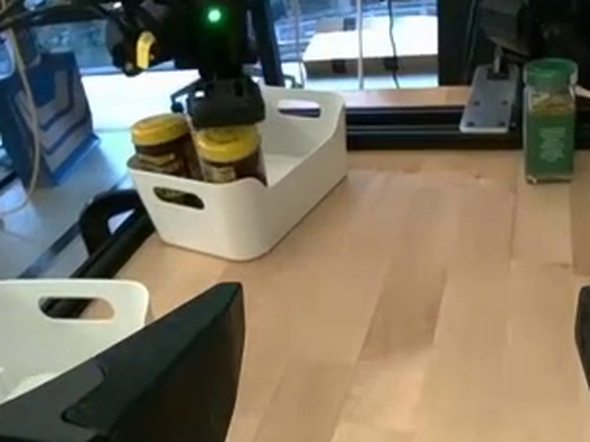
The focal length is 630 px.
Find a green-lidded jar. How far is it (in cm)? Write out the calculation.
Position in the image: (548, 72)
Endpoints: (550, 58), (550, 180)
Apparent span = 180 - 58 = 122 px
Actual span ≈ 11.0 cm
Depth = focal length · actual span / apparent span = 630 · 11.0 / 122 = 56.8 cm
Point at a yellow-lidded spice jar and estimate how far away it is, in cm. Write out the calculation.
Position in the image: (230, 143)
Endpoints: (200, 159), (262, 154)
Apparent span = √((262 - 200)² + (159 - 154)²) = 62 px
Actual span ≈ 4.9 cm
Depth = focal length · actual span / apparent span = 630 · 4.9 / 62 = 49.8 cm
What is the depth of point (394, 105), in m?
0.758
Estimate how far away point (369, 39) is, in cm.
337.8
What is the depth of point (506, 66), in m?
0.744
